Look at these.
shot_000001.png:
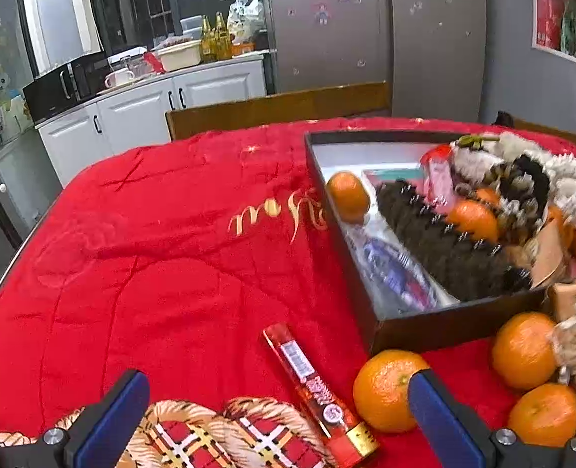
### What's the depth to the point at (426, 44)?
0.963 m

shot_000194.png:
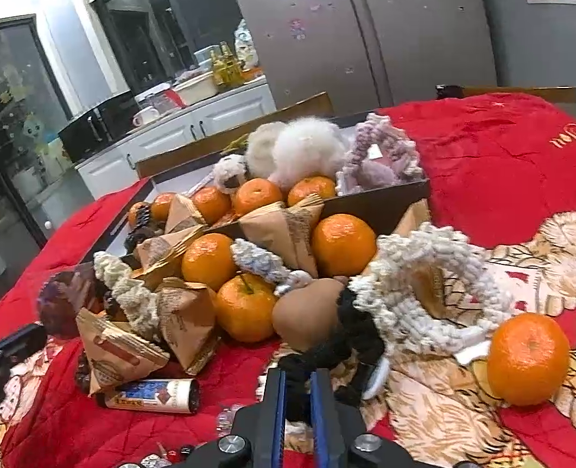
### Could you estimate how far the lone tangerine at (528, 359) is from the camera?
0.097 m

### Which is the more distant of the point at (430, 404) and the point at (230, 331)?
the point at (230, 331)

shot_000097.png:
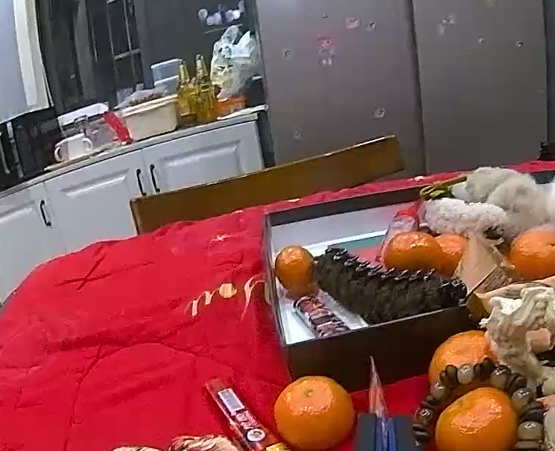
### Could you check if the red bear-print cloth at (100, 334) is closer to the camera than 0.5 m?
yes

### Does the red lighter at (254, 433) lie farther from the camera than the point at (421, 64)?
no

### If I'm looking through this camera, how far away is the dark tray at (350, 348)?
0.217 m

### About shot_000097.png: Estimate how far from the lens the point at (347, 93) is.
1.254 m

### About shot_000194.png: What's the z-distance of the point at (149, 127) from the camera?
1.709 m

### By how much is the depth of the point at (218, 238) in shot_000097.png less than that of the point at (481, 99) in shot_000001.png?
0.651 m

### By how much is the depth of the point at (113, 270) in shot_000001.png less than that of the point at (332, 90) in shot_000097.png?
1.041 m

